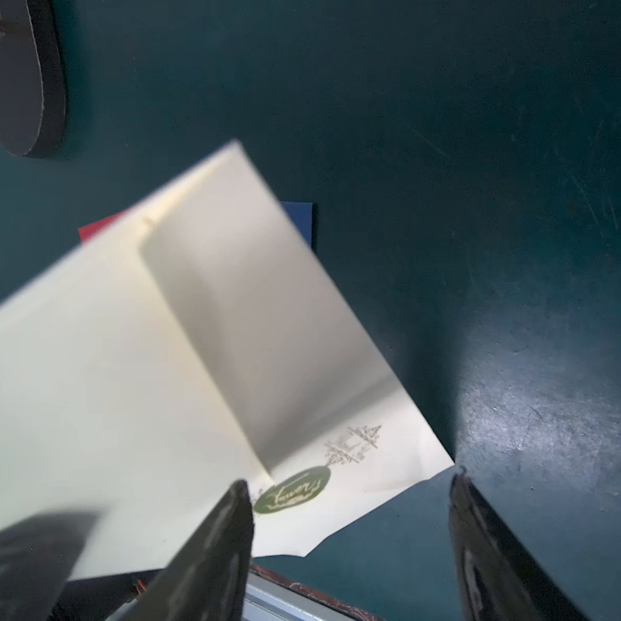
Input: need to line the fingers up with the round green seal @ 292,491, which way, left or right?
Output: The answer is left.
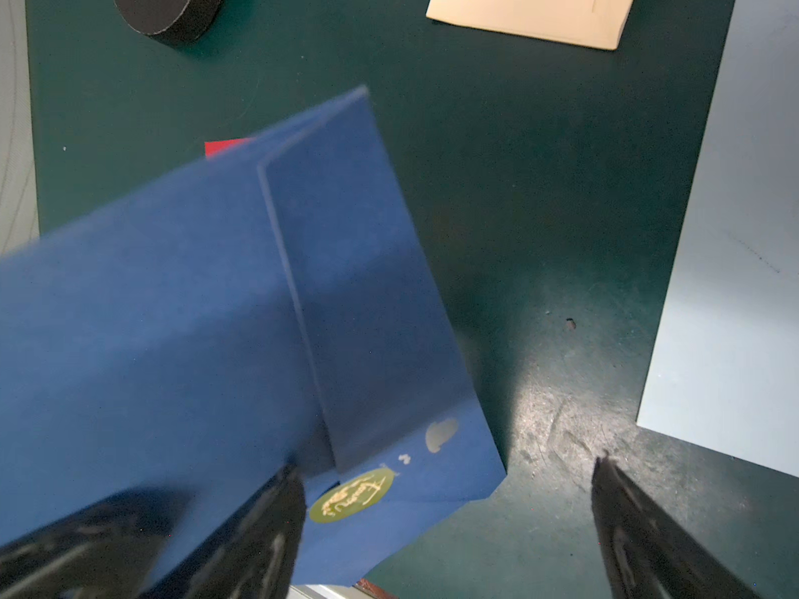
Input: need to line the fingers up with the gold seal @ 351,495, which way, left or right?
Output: The answer is left.
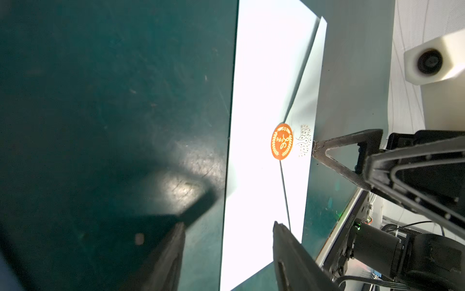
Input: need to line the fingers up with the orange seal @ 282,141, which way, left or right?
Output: The answer is right.
